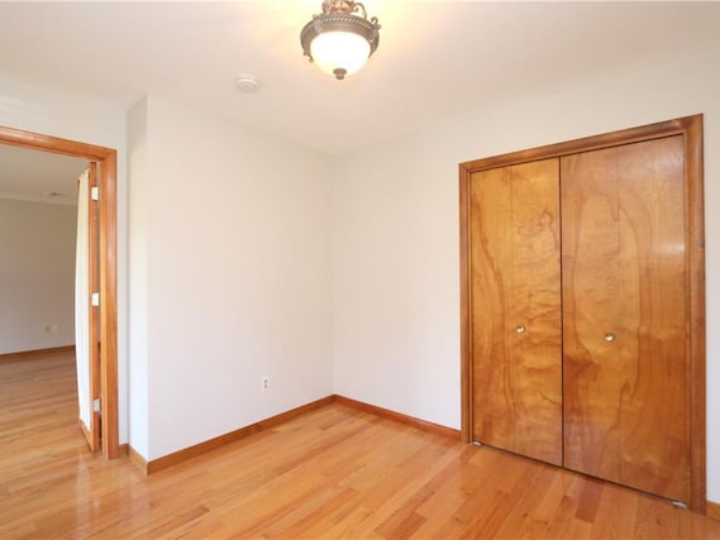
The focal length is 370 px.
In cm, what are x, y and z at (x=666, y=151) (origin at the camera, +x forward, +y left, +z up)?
(215, -171, 67)

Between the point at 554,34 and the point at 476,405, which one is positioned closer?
the point at 554,34

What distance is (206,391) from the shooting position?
2.65m

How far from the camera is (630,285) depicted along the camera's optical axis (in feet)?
7.40

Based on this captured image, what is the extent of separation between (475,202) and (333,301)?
5.43 feet

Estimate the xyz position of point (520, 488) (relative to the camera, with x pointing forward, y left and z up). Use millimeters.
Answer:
(2263, -959, -1314)

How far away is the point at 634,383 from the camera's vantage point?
7.38ft

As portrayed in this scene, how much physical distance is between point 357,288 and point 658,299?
218cm

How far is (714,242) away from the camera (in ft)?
6.59

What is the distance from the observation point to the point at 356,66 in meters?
1.57

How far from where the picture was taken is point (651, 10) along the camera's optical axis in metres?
1.71

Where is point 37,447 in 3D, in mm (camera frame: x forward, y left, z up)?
(2637, 2406, -1320)

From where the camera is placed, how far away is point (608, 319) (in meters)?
2.33

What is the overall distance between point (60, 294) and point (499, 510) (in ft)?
22.7

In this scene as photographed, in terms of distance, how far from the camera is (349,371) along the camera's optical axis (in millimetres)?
3581

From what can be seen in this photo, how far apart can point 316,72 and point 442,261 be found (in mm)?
1620

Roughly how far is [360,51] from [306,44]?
25 cm

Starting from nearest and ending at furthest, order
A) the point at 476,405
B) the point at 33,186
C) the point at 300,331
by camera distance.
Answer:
1. the point at 476,405
2. the point at 300,331
3. the point at 33,186

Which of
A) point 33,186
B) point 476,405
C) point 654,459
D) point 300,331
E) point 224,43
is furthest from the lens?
point 33,186

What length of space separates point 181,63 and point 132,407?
7.37ft

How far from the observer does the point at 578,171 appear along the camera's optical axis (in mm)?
2411

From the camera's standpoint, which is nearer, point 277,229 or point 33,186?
point 277,229

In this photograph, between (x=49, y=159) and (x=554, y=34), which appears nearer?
(x=554, y=34)
